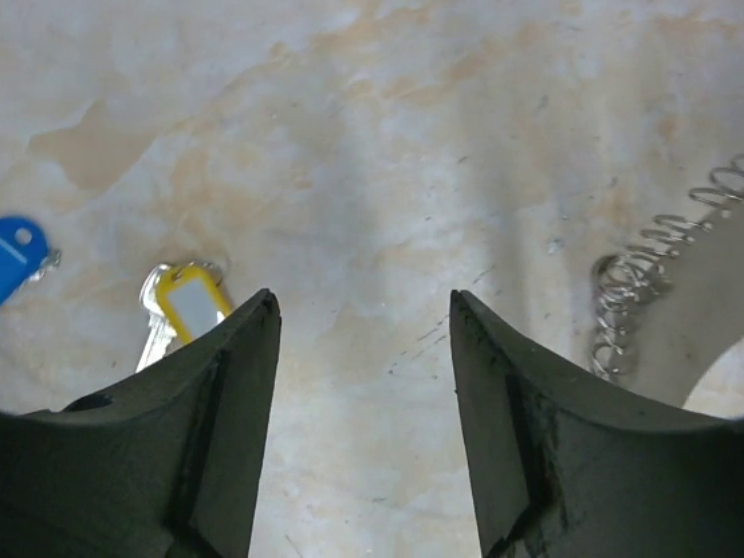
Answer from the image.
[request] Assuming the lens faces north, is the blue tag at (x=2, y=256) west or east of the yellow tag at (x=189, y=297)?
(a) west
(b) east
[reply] a
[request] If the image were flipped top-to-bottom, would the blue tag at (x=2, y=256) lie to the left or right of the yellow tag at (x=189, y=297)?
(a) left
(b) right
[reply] a
